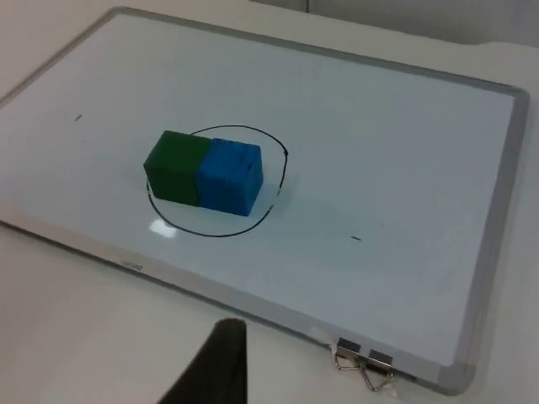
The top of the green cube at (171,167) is 6cm above the table.
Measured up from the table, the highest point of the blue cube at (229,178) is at 6cm.
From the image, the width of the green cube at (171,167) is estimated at 5cm.
